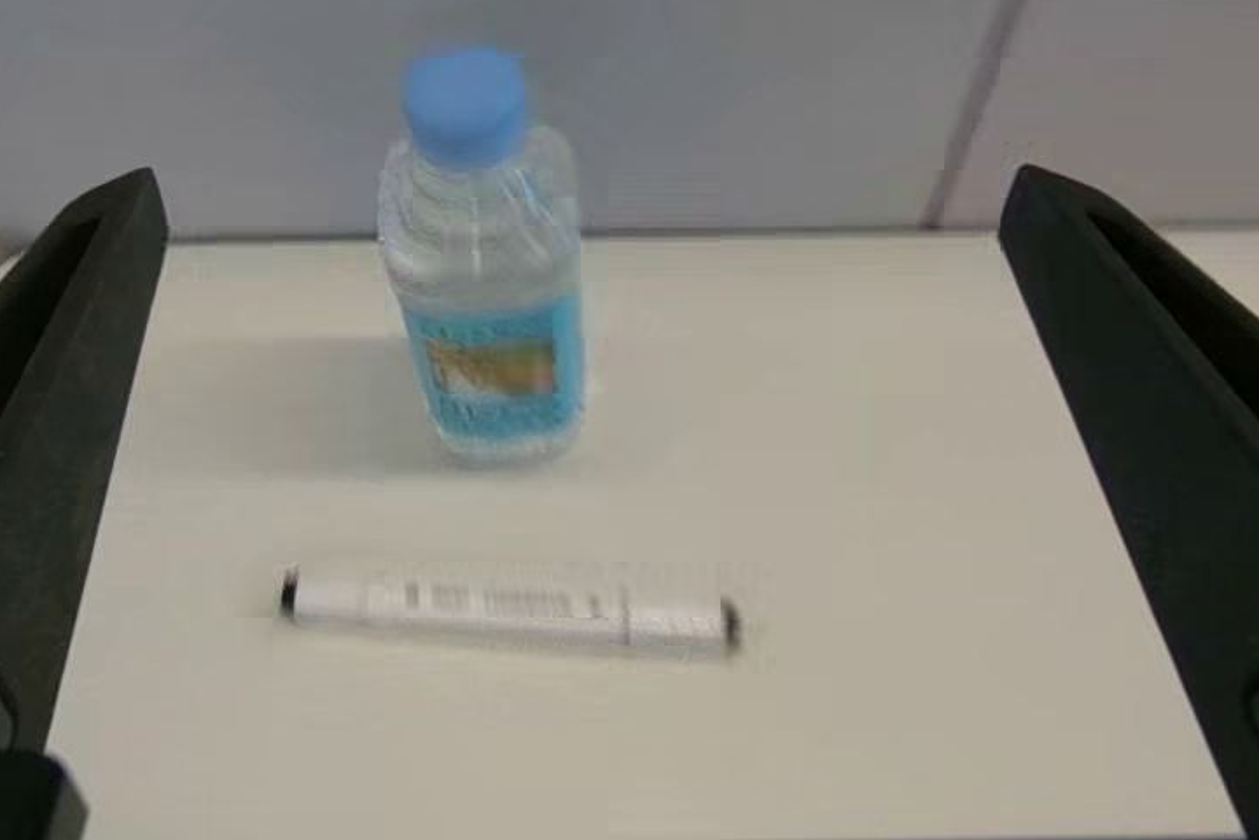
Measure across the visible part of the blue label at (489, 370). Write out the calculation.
Physical span ≈ 5.3 cm
Opposite edges: (421, 377), (583, 362)
Apparent span = √((583 - 421)² + (377 - 362)²) = 163 px
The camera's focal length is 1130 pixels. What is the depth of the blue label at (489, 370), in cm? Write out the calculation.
Distance from the camera = focal length × physical span / apparent span = 1130 × 5.3 / 163 = 36.7 cm
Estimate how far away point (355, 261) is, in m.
0.485
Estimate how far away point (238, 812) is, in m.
0.357
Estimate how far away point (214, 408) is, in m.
0.447
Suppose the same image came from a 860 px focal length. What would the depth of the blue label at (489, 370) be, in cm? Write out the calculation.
Distance from the camera = focal length × physical span / apparent span = 860 × 5.3 / 163 = 28.0 cm
